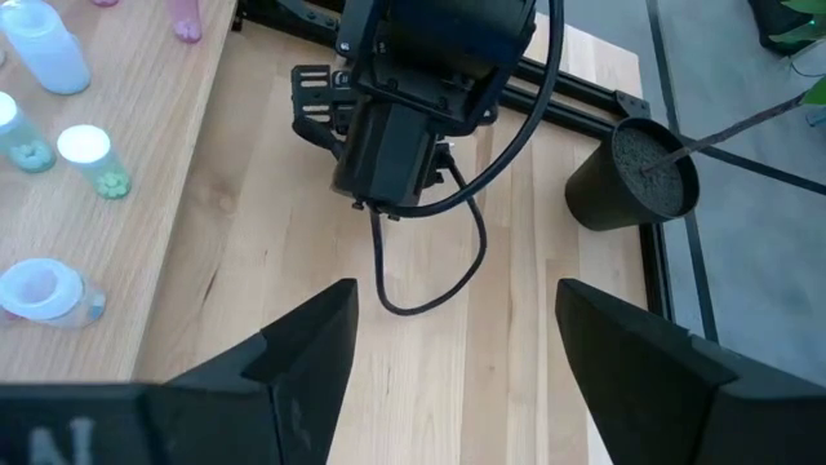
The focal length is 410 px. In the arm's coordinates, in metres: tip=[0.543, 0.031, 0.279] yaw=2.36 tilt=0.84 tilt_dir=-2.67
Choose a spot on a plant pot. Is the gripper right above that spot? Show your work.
Plant pot: at (609, 206)
Going straight down, the gripper lands at: (319, 380)
Gap right in the image ~ 0.291 m
Gap up in the image ~ 0.187 m
Image right, in the arm's axes = (cos(yaw), sin(yaw)) = (cos(2.36), sin(2.36)) = (-0.710, 0.704)
Image up, in the arm's axes = (-sin(yaw), cos(yaw)) = (-0.704, -0.710)
Move = gap right * image right + gap up * image up = 0.291 * (-0.710, 0.704) + 0.187 * (-0.704, -0.710) = (-0.338, 0.072) m
Goal = tip + move = (0.543, 0.031) + (-0.338, 0.072) = (0.205, 0.103) m
Distance to move = sqrt((-0.338)**2 + 0.072**2) = 0.346 m
Lined up (within 0.02 m)? 0.346 >= 0.02, so no
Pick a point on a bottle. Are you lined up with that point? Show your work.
Bottle: at (47, 47)
Going straight down, the gripper lands at: (319, 380)
Gap right in the image ~ -0.218 m
Gap up in the image ~ 0.200 m
Image right, in the arm's axes = (cos(yaw), sin(yaw)) = (cos(2.36), sin(2.36)) = (-0.710, 0.704)
Image up, in the arm's axes = (-sin(yaw), cos(yaw)) = (-0.704, -0.710)
Move = gap right * image right + gap up * image up = -0.218 * (-0.710, 0.704) + 0.200 * (-0.704, -0.710) = (0.014, -0.295) m
Goal = tip + move = (0.543, 0.031) + (0.014, -0.295) = (0.557, -0.264) m
Distance to move = sqrt(0.014**2 + (-0.295)**2) = 0.295 m
Lined up (within 0.02 m)? 0.295 >= 0.02, so no
